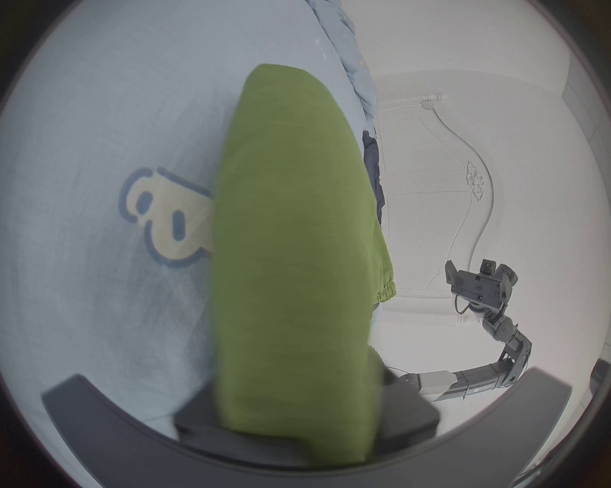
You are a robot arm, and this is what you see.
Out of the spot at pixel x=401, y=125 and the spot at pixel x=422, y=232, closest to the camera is the spot at pixel x=422, y=232.
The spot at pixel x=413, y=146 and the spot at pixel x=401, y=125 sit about 19.7 centimetres from each other.
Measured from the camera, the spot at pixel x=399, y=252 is 77.1 centimetres away.
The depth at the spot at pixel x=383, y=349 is 72.6 centimetres.
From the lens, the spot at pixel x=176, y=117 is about 5.0 centimetres away.
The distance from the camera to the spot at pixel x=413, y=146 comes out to 78.2 centimetres.
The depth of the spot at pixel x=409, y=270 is 73.1 centimetres.
